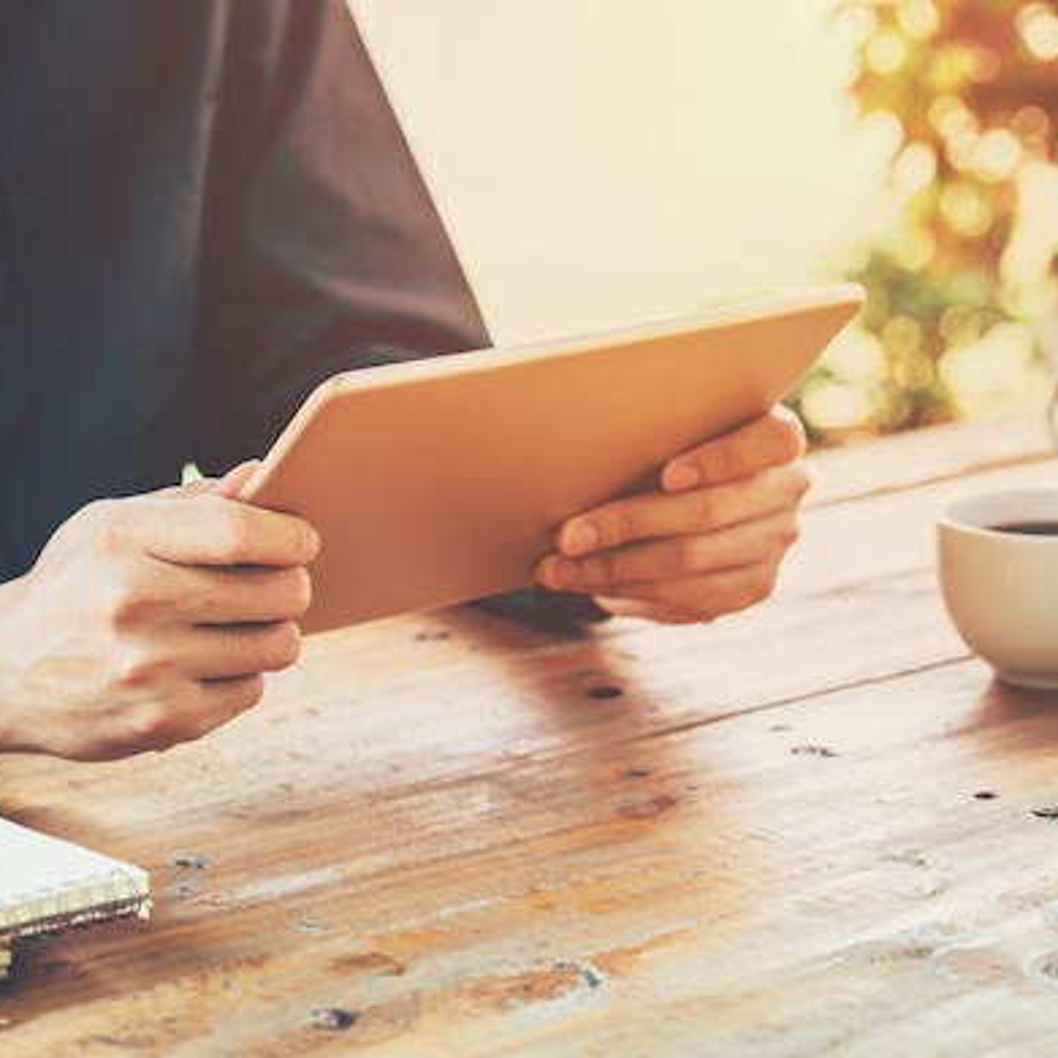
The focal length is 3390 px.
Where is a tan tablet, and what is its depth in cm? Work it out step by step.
Pixel: (516, 448)
Opposite edges: (256, 503), (858, 307)
Span in the image = √((858 - 256)² + (503 - 307)²) = 633 px
Actual span ≈ 23.0 cm
Distance from the camera = focal length · actual span / span in the image = 3390 · 23.0 / 633 = 123.2 cm
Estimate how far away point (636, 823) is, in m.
1.171
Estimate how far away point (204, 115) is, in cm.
163.9
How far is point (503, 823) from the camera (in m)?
1.178
